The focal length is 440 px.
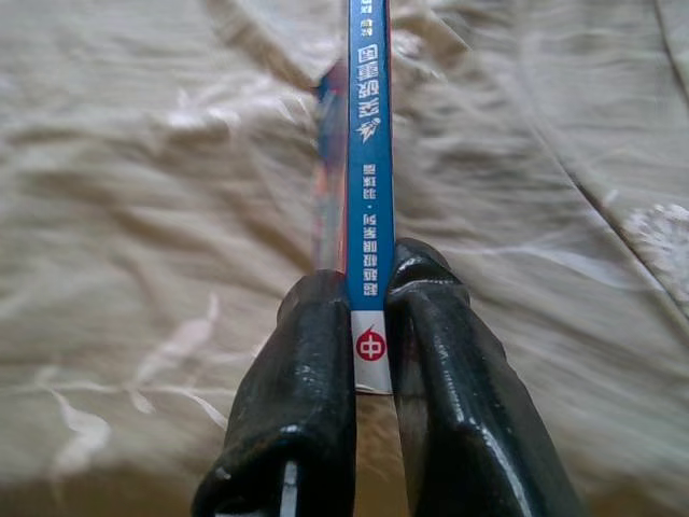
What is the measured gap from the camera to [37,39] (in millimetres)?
400

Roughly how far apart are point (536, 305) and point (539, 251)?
3.4cm

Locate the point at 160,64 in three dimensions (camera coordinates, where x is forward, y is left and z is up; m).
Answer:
(0.365, 0.151, 0.164)

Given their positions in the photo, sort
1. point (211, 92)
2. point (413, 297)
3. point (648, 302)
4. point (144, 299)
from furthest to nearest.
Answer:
point (211, 92), point (144, 299), point (648, 302), point (413, 297)

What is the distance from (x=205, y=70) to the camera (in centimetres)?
35.3

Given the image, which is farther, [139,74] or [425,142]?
[139,74]

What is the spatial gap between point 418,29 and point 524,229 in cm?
18.3

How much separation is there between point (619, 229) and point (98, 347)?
32.6cm

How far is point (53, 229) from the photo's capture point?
0.308 meters

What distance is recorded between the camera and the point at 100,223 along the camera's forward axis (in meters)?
0.305

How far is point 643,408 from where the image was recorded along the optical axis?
0.720 ft

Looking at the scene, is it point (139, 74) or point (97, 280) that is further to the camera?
point (139, 74)

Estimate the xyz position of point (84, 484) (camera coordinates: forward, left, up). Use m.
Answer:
(0.241, 0.142, -0.127)

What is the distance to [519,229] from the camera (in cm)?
26.6

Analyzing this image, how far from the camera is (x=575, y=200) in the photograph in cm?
26.4

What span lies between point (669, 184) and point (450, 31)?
187 millimetres

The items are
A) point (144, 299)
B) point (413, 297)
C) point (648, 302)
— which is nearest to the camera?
point (413, 297)

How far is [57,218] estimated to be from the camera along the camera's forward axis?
311 millimetres

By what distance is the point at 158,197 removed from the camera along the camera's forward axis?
305mm

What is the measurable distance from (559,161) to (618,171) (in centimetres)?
3.6

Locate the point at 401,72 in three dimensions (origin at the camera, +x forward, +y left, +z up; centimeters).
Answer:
(31.7, -4.6, 13.6)

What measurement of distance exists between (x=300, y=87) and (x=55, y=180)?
0.196 metres

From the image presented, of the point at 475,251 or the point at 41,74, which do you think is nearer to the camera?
the point at 475,251
